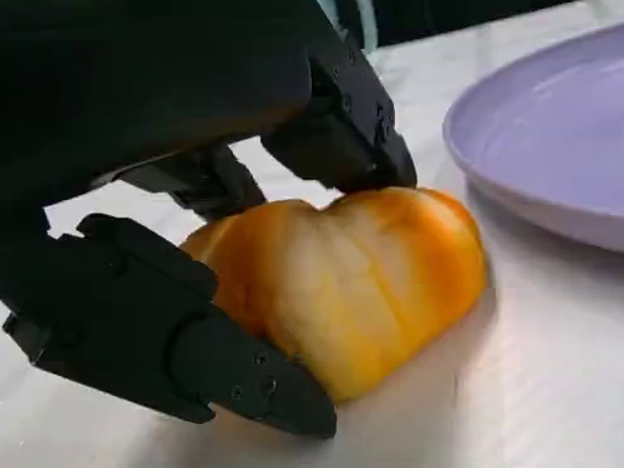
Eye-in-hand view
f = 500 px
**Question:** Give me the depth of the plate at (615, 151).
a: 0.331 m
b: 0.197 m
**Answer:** b: 0.197 m

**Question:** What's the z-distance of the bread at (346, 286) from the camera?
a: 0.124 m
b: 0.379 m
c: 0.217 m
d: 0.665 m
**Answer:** a: 0.124 m

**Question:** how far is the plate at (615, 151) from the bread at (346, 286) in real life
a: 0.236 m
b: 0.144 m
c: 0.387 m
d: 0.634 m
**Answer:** b: 0.144 m

